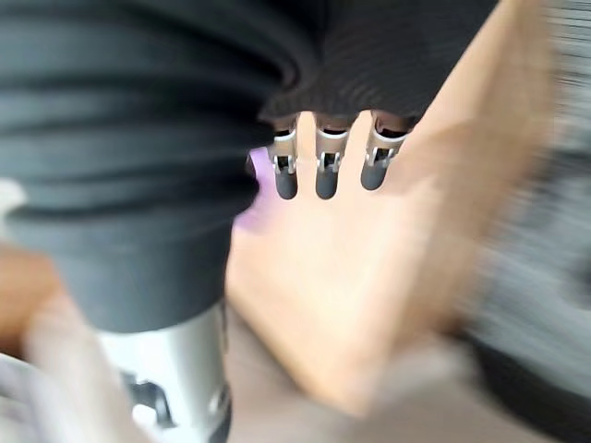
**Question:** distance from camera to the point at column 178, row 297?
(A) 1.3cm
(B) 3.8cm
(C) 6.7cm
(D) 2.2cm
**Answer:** C

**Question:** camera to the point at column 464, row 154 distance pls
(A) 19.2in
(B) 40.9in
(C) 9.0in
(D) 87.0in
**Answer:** C

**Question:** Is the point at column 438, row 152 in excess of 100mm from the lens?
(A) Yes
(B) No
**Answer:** A

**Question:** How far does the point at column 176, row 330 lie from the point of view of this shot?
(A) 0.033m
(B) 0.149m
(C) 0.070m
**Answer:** C

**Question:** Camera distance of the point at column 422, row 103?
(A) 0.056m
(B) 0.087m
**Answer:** B

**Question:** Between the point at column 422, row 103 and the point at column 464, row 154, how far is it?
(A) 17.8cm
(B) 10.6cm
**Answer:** A

